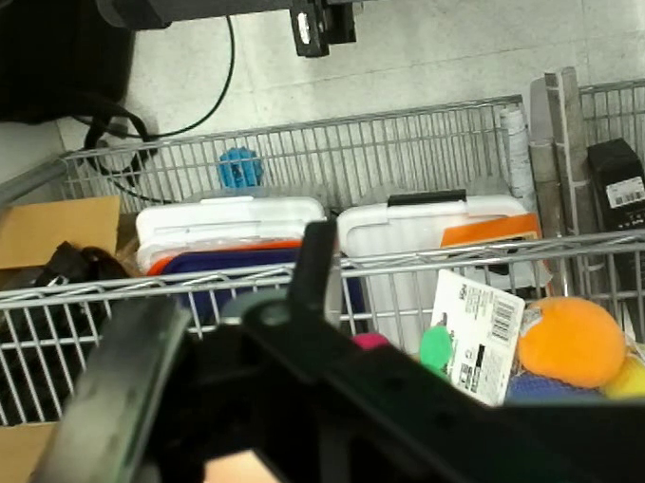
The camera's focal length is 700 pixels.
The real-world width of the orange toy at pixel (x=571, y=342) is close to 78 mm.
The orange toy at pixel (x=571, y=342) appears at a camera distance of 529 mm.
